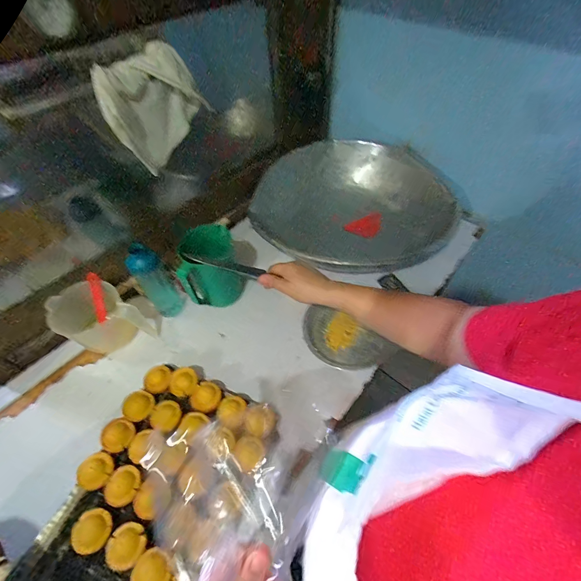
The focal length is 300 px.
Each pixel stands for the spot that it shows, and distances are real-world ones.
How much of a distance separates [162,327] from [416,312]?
2.142 ft

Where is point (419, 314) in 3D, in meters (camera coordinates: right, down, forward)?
(0.197, 0.036, 0.464)

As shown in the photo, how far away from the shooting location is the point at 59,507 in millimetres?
592

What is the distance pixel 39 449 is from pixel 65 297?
33.2 centimetres

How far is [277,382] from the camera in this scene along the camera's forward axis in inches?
28.68

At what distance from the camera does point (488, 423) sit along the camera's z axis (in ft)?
0.718

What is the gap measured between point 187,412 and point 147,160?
1.771 ft

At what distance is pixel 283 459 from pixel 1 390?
714mm

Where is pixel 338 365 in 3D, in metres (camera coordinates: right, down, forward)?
(0.117, 0.183, 0.736)

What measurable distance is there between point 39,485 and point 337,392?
64.6 cm

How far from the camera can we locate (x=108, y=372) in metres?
0.739

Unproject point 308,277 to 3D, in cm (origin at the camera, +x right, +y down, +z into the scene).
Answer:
(3.1, -2.2, 53.0)

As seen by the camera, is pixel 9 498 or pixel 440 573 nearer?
pixel 440 573

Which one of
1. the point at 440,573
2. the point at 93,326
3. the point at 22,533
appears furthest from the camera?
the point at 93,326

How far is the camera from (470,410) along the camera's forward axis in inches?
9.20

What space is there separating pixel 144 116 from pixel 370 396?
76.2cm

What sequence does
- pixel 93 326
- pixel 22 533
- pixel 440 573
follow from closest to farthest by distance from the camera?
pixel 440 573 < pixel 22 533 < pixel 93 326

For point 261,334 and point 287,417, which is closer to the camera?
point 287,417

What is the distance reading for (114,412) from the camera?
690 mm

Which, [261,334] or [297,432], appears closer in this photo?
[297,432]

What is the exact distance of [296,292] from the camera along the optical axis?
0.538 m

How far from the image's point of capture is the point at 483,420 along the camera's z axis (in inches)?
8.76

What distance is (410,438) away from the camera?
25.5 cm
